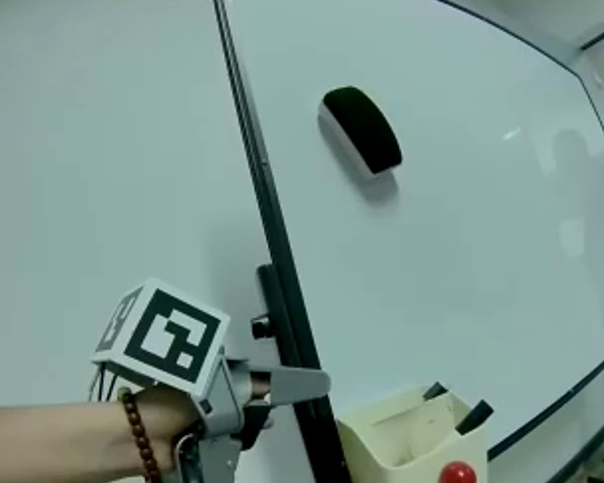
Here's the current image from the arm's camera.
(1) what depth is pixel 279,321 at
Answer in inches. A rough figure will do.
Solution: approx. 11 inches
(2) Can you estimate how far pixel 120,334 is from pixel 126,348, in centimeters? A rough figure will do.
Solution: approx. 1 centimeter
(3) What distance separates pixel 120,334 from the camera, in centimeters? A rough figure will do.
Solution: approx. 17 centimeters
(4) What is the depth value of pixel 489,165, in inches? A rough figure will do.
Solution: approx. 18 inches
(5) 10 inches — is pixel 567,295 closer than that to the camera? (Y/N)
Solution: N
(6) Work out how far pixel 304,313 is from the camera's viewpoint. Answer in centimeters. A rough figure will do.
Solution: approx. 30 centimeters
